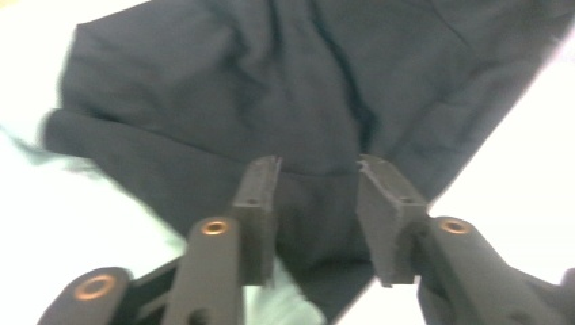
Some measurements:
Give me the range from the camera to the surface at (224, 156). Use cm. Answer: approx. 16.6 cm
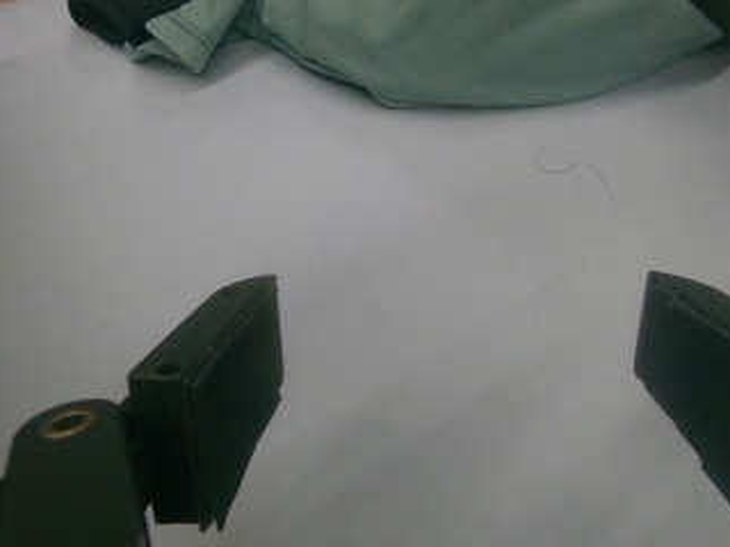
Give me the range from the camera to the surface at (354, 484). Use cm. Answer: approx. 12.0 cm
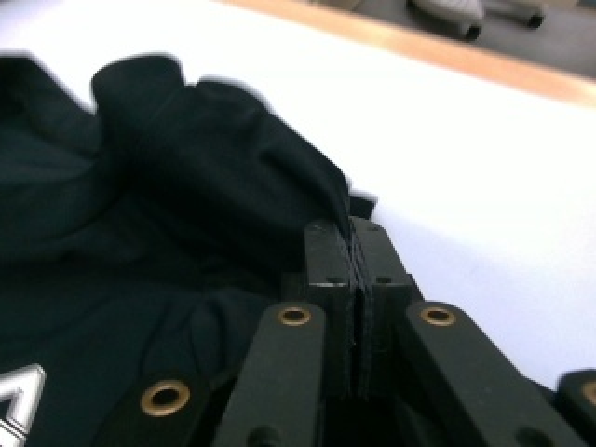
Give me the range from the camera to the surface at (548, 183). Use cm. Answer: approx. 27.2 cm
